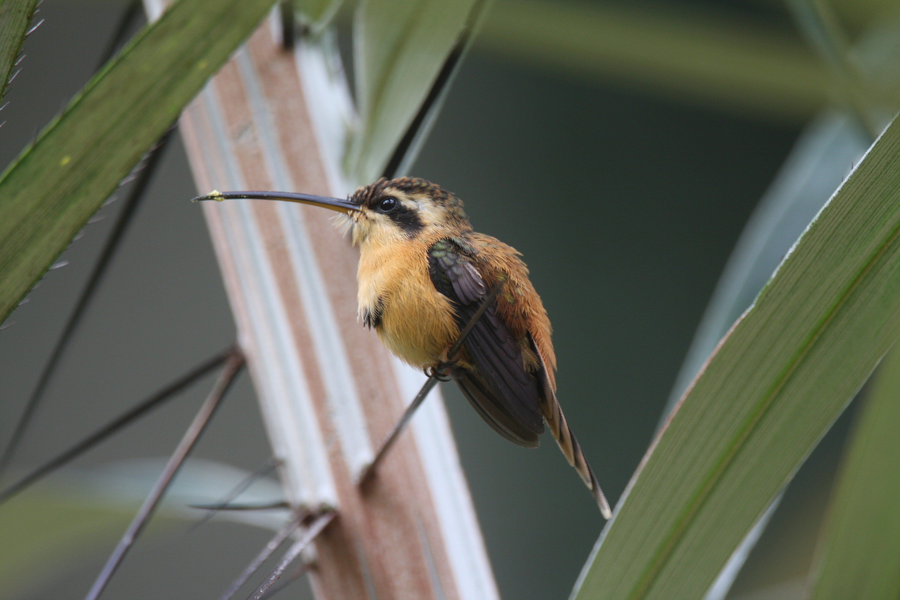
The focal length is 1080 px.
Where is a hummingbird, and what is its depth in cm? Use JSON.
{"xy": [444, 300], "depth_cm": 21.1}
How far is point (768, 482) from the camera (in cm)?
14.2
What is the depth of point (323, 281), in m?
0.206
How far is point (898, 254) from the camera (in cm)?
13.5
